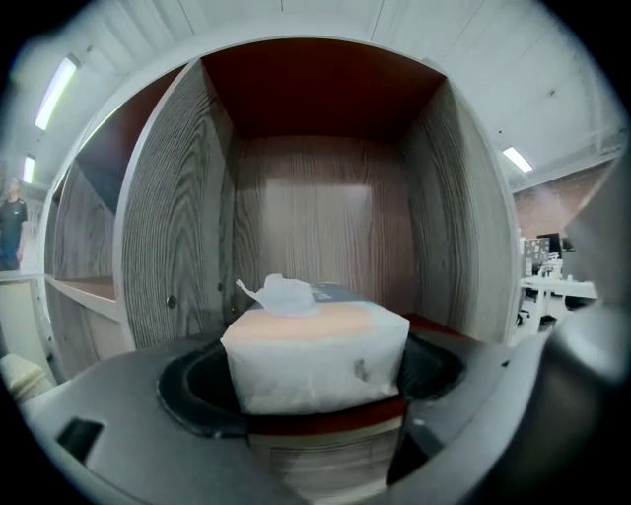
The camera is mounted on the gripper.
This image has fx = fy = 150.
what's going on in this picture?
a gripper has a soft white pack of tissues between its dark fingers, in front of an open wood-grain shelf compartment in a bright room that looks like an office.
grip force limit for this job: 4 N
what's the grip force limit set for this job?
4 N
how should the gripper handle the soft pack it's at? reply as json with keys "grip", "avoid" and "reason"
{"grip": "hold it gently by its two sides", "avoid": "squeezing hard or pulling on the sheet sticking out of the top", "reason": "the pack is soft and could get crushed or torn"}
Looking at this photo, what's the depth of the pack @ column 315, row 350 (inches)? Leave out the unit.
2.5
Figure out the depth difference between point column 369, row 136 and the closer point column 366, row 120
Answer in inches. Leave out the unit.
1.1
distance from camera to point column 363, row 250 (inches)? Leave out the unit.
7.0
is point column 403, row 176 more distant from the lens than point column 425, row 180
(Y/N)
Y
